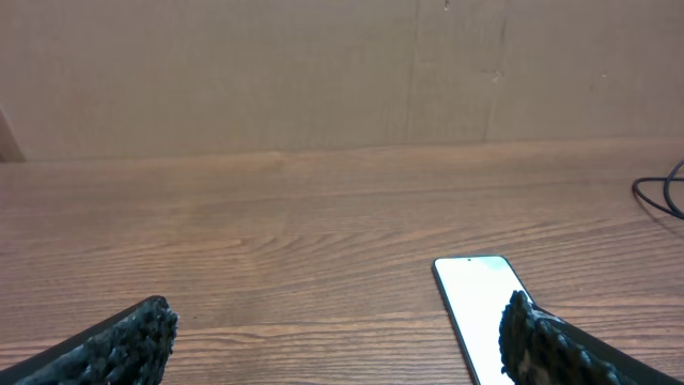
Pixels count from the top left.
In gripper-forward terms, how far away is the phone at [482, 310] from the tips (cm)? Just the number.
15.3

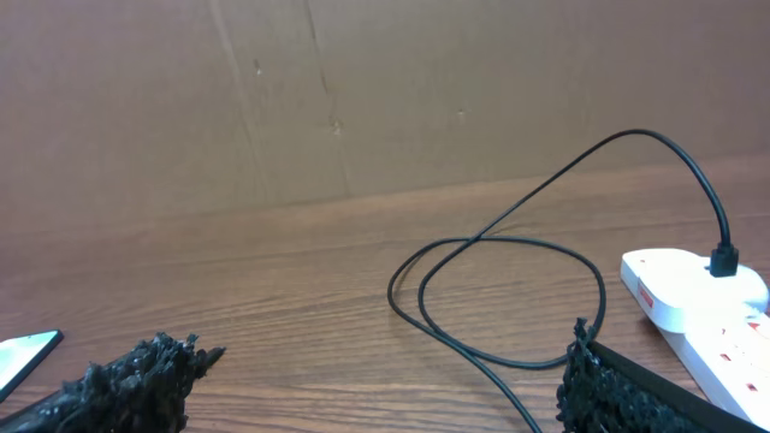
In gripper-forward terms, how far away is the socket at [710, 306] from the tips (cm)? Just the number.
13.8

